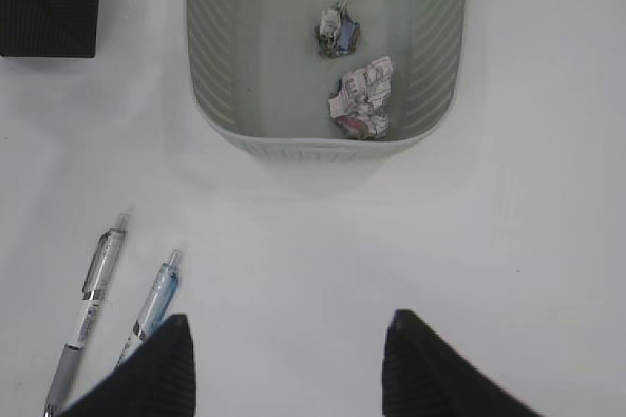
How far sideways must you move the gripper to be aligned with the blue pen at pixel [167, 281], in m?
left: 0.079 metres
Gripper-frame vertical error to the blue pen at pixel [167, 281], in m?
down: 0.115 metres
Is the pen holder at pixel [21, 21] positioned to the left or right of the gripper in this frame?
left
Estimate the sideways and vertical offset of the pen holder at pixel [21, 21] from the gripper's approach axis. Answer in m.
left: 0.165 metres, then up: 0.049 metres
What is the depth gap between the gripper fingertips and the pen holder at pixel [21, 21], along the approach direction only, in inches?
10.4 inches
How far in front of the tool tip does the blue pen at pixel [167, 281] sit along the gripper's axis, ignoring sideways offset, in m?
0.212 metres
